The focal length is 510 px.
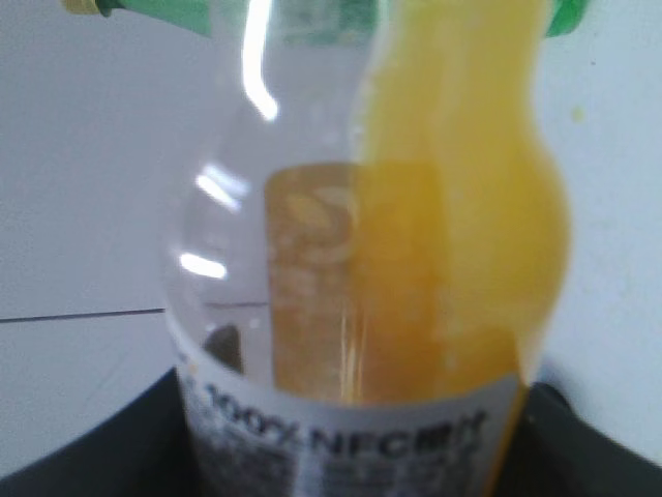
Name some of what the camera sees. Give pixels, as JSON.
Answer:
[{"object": "bottle", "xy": [362, 258]}]

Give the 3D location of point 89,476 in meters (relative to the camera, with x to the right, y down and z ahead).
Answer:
(-0.031, 0.031, 0.065)

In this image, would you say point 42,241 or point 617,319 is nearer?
point 617,319

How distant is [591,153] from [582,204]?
2.4 cm

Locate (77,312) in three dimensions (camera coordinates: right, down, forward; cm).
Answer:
(-20.8, 6.3, 41.5)

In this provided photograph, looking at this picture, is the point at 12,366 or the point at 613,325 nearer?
the point at 613,325

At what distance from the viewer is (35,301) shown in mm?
411

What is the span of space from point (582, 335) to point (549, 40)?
15.3cm

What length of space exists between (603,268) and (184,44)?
332 millimetres

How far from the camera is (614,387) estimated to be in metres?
0.217

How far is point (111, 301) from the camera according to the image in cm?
41.5

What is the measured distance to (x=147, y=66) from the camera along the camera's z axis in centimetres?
39.6

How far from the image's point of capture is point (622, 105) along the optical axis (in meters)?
0.213

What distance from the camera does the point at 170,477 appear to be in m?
0.076

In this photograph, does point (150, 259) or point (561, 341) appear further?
point (150, 259)

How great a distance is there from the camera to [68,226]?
40.6 centimetres

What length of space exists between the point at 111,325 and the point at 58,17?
242 millimetres

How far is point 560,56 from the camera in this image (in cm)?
25.9
